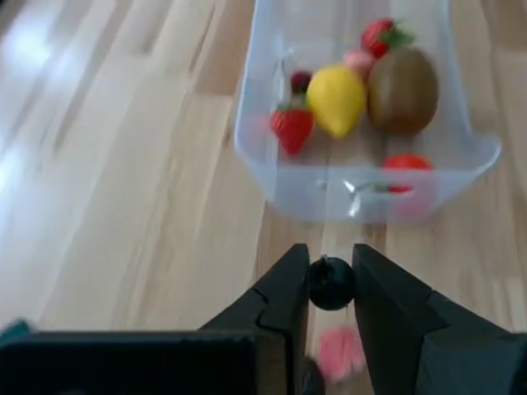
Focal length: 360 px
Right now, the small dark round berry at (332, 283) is 0.5 inches from the gripper tips.
